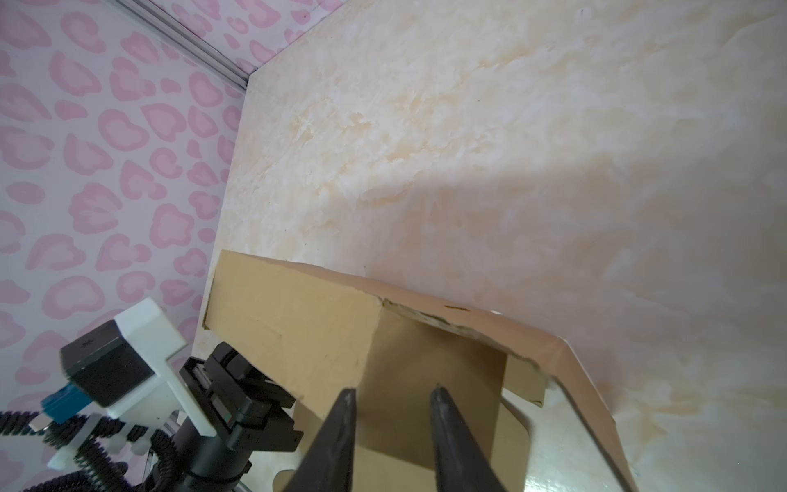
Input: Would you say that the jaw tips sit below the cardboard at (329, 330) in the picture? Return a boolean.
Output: true
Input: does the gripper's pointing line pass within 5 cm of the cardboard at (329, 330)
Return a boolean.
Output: true
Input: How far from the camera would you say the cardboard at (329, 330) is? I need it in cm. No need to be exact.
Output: roughly 12 cm
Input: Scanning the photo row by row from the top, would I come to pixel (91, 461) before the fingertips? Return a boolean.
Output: false
